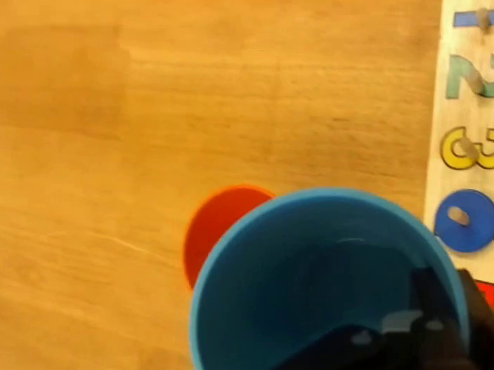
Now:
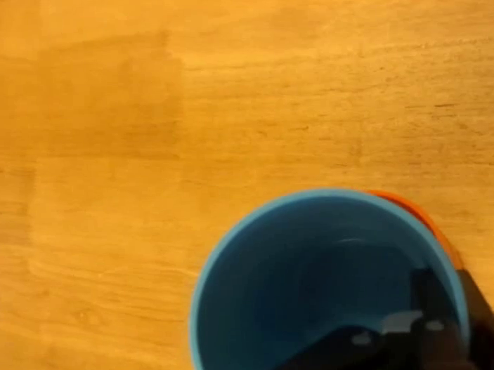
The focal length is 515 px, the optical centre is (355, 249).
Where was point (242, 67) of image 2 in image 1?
[180, 66]
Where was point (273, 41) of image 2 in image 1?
[208, 46]
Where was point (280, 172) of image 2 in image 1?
[202, 161]
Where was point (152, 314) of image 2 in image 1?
[84, 275]
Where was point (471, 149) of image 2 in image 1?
[357, 159]
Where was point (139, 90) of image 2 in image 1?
[91, 75]
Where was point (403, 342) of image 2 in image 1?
on the gripper
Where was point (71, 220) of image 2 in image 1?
[21, 185]
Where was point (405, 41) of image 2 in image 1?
[314, 61]
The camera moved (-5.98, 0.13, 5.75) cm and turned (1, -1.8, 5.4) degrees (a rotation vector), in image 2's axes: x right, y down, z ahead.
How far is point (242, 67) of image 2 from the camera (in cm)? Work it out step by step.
Same point in image 1: (180, 66)
Lens distortion: small
Without the rotation = (180, 66) rotated by (-1, 1.8, -5.4) degrees = (183, 94)
Parallax in x = 183 - 242 = -59 px
Pixels from centre = 183 - 355 = -172 px
Depth = (focal length · move right - pixels from centre · move ahead) / parallax = (515 · (-5.98) - (-172) · 5.75) / (-59) = (-3079.7 - (-989)) / (-59) = -2090.7 / (-59) = 35.4 cm
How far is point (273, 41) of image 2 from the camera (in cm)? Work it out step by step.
Same point in image 1: (208, 46)
Lens distortion: small
Without the rotation = (208, 46) rotated by (-1, 1.8, -5.4) degrees = (209, 72)
Parallax in x = 209 - 273 = -64 px
Pixels from centre = 209 - 355 = -146 px
Depth = (focal length · move right - pixels from centre · move ahead) / parallax = (515 · (-5.98) - (-146) · 5.75) / (-64) = (-3079.7 - (-839.5)) / (-64) = -2240.2 / (-64) = 35.0 cm
